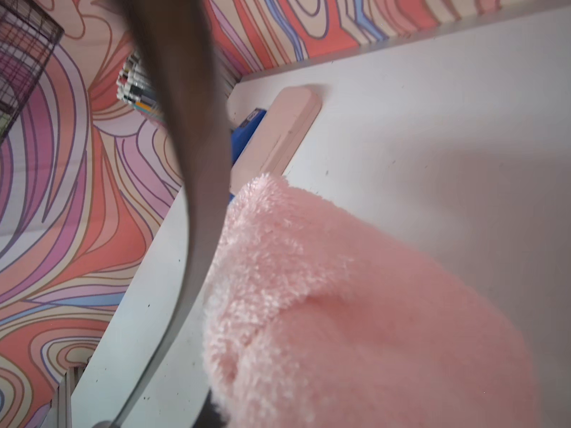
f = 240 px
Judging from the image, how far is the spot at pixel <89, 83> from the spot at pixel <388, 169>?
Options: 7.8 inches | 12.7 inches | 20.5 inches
20.5 inches

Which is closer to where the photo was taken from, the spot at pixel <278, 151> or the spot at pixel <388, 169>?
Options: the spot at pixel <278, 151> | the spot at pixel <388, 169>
the spot at pixel <388, 169>

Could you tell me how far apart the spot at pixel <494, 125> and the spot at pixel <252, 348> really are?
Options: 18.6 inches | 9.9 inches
9.9 inches

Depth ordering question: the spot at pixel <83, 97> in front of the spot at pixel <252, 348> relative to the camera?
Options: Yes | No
No

